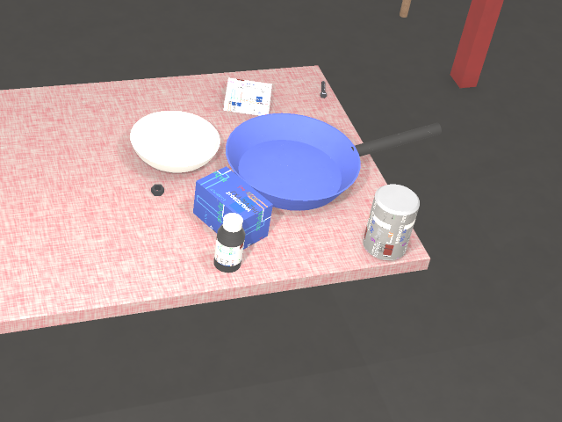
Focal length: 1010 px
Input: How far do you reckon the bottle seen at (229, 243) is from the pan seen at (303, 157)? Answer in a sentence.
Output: My estimate is 0.34 m.
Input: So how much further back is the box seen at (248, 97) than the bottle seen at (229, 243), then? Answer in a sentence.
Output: The box seen at (248, 97) is farther by 0.35 m.
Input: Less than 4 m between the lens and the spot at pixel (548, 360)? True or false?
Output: true
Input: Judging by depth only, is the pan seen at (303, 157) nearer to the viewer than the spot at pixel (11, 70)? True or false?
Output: true
